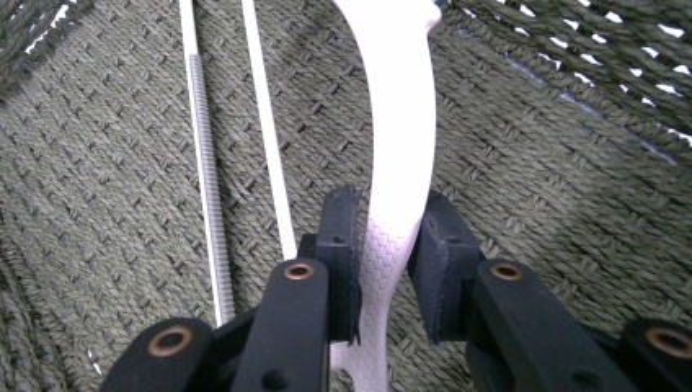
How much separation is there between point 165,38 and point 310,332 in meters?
0.22

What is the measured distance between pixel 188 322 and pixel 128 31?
0.23m

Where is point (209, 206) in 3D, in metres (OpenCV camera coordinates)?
(-0.067, 0.005, 0.174)

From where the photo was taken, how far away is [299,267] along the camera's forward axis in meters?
0.07

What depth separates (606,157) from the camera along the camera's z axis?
140 mm

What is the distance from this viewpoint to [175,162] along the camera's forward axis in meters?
0.19

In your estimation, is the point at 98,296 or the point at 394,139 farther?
the point at 98,296

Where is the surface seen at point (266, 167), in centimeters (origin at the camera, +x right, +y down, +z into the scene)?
(-4.0, -1.4, 17.7)

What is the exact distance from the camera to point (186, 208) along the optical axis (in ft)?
0.60

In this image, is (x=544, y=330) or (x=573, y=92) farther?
(x=573, y=92)

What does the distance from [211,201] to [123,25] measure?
0.457 ft

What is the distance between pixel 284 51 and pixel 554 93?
131 millimetres

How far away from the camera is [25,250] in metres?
0.20

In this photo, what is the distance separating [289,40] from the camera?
0.618 feet

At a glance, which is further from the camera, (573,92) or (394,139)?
(573,92)

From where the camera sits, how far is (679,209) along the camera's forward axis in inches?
5.12

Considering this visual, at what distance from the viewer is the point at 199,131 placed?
0.19 m
